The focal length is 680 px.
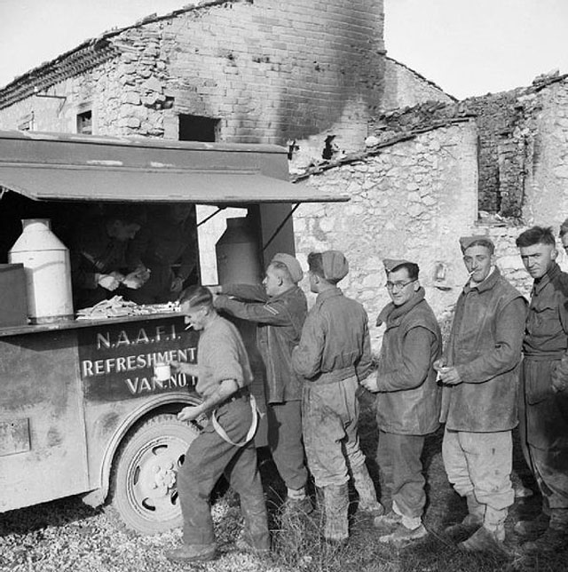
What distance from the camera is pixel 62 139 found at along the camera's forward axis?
4758 mm

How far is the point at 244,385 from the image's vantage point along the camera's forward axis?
4094mm

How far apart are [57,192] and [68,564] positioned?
2.29 meters

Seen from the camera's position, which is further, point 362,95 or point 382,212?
point 362,95

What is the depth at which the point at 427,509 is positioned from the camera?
5.08m

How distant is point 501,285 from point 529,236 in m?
0.39

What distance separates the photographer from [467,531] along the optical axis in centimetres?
461

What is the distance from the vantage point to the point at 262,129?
48.1ft

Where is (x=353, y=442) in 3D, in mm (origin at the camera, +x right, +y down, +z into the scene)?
(497, 1117, 4875)

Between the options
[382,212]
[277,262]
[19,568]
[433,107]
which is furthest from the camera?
[433,107]

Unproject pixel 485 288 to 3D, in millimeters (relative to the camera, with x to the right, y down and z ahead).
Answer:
(1273, 14, 4312)

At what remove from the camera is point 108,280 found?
5375 millimetres

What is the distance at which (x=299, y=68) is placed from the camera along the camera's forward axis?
15289 mm

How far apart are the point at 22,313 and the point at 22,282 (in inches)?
8.1

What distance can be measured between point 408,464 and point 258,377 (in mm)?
1387

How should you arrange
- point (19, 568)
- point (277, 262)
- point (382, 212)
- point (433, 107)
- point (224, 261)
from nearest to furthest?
point (19, 568) < point (277, 262) < point (224, 261) < point (382, 212) < point (433, 107)

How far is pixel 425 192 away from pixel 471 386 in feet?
23.2

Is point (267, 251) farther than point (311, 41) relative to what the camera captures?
No

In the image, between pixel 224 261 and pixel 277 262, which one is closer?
pixel 277 262

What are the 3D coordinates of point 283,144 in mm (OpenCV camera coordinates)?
(-10, -3136, 15148)

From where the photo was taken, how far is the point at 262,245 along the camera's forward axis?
5898mm

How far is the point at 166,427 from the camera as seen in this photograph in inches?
193

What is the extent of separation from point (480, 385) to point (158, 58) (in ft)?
34.5
